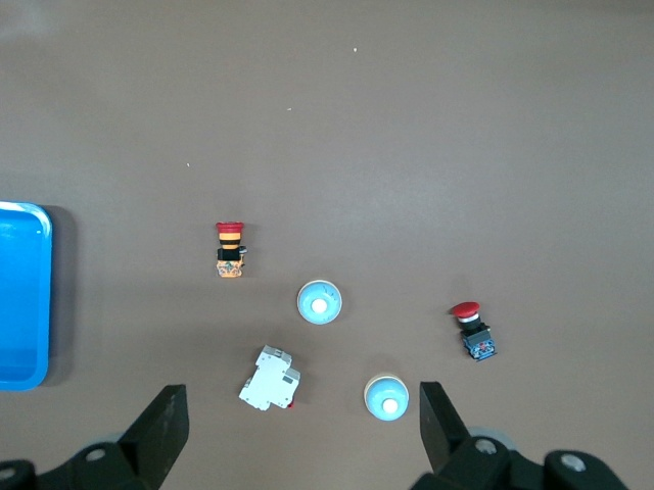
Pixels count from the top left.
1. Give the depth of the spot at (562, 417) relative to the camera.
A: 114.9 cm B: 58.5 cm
B
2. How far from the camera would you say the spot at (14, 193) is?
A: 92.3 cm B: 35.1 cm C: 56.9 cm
C
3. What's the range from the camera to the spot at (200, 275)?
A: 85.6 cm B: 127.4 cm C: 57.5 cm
C
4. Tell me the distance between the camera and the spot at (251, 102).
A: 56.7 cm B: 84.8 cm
A
